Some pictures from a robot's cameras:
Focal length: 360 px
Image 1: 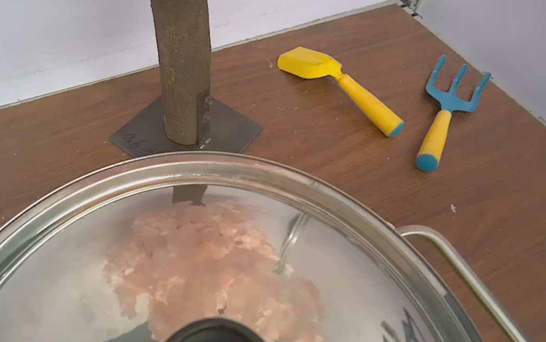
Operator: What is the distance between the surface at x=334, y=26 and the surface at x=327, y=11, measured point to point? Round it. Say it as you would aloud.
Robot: Three centimetres
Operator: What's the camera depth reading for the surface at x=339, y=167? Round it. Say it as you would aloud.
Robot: Forty-six centimetres
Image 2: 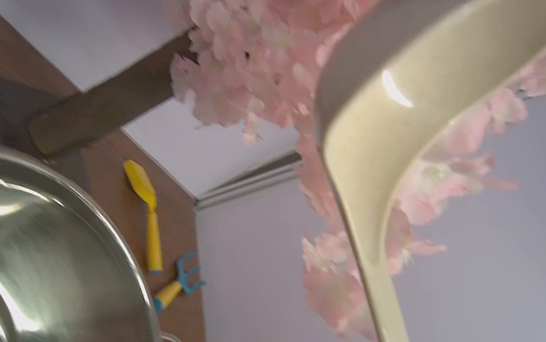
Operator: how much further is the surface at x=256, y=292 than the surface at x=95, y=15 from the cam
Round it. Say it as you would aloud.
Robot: Thirty-one centimetres
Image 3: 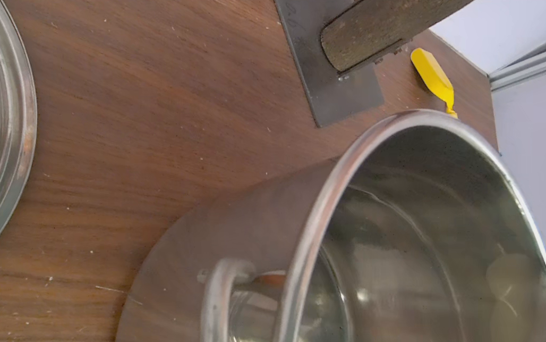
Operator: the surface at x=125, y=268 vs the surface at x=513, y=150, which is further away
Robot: The surface at x=513, y=150
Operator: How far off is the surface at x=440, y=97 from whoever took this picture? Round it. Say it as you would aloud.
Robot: Sixty-two centimetres
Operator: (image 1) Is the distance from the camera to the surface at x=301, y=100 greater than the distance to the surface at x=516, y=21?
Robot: No
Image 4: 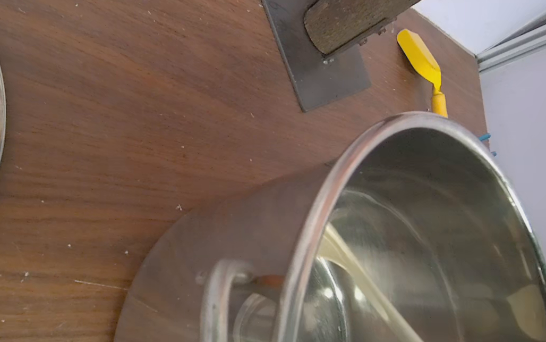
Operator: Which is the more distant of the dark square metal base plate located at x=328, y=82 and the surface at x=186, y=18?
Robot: The dark square metal base plate located at x=328, y=82
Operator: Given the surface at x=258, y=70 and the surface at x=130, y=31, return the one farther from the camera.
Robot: The surface at x=258, y=70
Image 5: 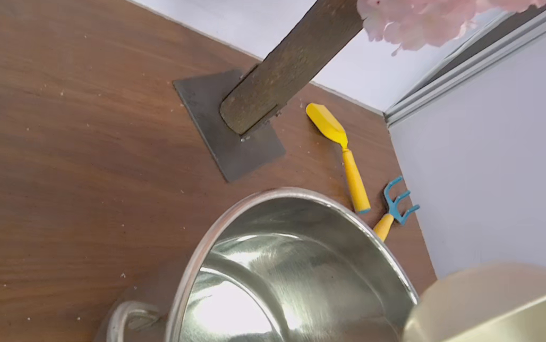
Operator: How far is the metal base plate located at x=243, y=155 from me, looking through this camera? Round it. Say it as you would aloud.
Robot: Fifty-one centimetres
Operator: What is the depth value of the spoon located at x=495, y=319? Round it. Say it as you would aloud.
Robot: Twenty-one centimetres
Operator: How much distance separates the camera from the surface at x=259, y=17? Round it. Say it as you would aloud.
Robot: Sixty centimetres
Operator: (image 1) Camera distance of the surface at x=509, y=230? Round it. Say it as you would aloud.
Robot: Forty-six centimetres
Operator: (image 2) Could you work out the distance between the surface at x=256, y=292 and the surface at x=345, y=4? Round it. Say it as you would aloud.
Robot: Sixty-nine centimetres
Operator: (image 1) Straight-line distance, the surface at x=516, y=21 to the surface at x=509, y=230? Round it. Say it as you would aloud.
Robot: Thirty-four centimetres
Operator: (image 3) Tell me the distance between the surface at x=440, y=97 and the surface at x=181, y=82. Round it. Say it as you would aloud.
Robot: Forty-six centimetres
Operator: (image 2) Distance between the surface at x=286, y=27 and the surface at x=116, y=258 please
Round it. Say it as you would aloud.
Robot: Twenty-two centimetres
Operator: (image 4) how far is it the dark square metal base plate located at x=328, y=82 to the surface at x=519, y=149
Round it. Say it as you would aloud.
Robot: Fifty-six centimetres
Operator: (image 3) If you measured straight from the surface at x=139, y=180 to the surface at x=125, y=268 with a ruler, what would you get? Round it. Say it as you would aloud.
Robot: Six centimetres
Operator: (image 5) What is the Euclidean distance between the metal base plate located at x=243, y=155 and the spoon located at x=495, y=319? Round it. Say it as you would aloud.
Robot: Thirty-five centimetres
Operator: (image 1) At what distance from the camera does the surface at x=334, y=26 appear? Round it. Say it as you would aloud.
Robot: Sixty-five centimetres
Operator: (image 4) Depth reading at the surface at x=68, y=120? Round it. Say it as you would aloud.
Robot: Twenty-three centimetres
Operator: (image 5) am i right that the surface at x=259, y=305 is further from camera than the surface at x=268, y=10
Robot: No
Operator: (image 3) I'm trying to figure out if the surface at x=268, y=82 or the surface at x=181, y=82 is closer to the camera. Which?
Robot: The surface at x=181, y=82
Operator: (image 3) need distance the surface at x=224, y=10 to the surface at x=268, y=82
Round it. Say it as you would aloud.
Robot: Eight centimetres
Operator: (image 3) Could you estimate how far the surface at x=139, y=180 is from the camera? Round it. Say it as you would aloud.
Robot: Twenty-six centimetres
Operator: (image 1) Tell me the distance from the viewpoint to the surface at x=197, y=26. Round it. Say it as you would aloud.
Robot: Thirty-two centimetres
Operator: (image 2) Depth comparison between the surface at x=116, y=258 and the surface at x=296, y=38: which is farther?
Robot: The surface at x=116, y=258
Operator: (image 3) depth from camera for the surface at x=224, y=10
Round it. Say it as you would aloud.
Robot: Thirty-six centimetres
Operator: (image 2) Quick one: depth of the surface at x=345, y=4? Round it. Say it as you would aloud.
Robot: Twenty-three centimetres
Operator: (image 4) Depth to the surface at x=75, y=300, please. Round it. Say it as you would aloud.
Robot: Twenty-one centimetres
